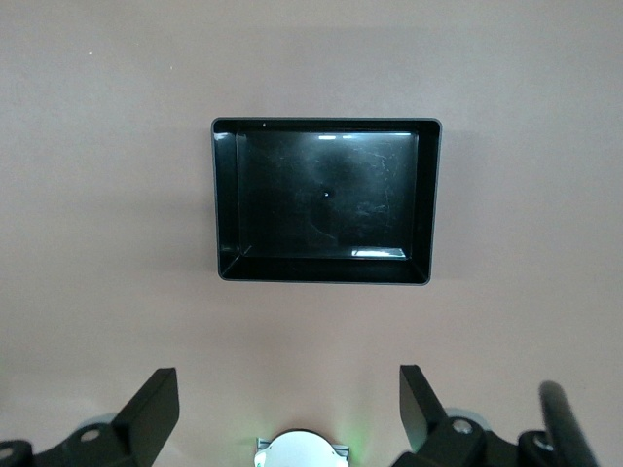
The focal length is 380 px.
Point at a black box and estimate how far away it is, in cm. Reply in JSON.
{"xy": [326, 124], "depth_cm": 56.7}
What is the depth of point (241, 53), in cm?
60.0
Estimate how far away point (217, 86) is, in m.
0.613
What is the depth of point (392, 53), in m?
0.585
